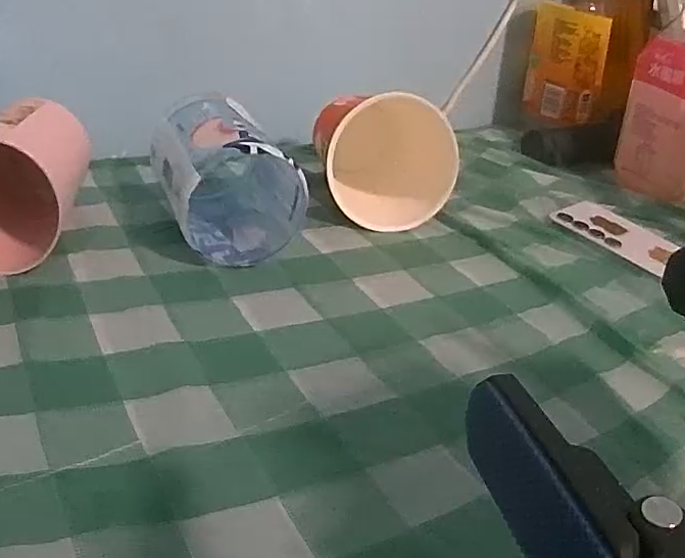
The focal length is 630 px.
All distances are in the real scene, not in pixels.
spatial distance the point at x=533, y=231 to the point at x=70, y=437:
34 cm.
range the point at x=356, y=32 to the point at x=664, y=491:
43 cm.
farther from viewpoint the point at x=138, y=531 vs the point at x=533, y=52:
The point at x=533, y=52.
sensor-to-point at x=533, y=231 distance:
43 cm.
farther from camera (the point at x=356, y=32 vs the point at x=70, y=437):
The point at x=356, y=32.
